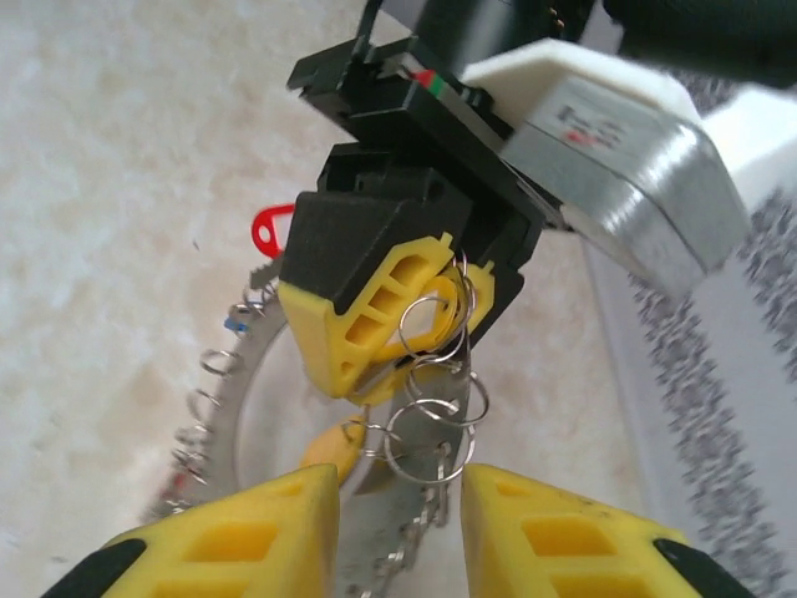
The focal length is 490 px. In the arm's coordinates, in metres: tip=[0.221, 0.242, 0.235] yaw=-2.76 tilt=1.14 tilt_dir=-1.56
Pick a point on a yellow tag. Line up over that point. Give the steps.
Yellow tag: pixel (339, 447)
Going straight down, the gripper lands at: (122, 560)
Gap right in the picture ≈ 0.019 m
Gap up in the picture ≈ 0.023 m
Picture right, in the arm's axes = (cos(yaw), sin(yaw)) = (cos(-2.76), sin(-2.76)) = (-0.928, -0.372)
Picture up, in the arm's axes = (-sin(yaw), cos(yaw)) = (0.372, -0.928)
Move = gap right × picture right + gap up × picture up = 0.019 × (-0.928, -0.372) + 0.023 × (0.372, -0.928) = (-0.009, -0.028) m
Target = tip + move = (0.221, 0.242) + (-0.009, -0.028) = (0.212, 0.214) m
Length of the move = √((-0.009)² + (-0.028)²) = 0.029 m
Lined up before moving (within 0.02 m)? 0.029 ≥ 0.02, so no
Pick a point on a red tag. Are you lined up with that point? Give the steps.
Red tag: pixel (269, 248)
Going straight down, the gripper lands at: (122, 560)
Gap right in the picture ≈ -0.002 m
Gap up in the picture ≈ 0.110 m
Picture right, in the arm's axes = (cos(yaw), sin(yaw)) = (cos(-2.76), sin(-2.76)) = (-0.928, -0.372)
Picture up, in the arm's axes = (-sin(yaw), cos(yaw)) = (0.372, -0.928)
Move = gap right × picture right + gap up × picture up = -0.002 × (-0.928, -0.372) + 0.110 × (0.372, -0.928) = (0.043, -0.101) m
Target = tip + move = (0.221, 0.242) + (0.043, -0.101) = (0.264, 0.141) m
Length of the move = √(0.043² + (-0.101)²) = 0.110 m
Lined up (within 0.02 m)? 0.110 ≥ 0.02, so no
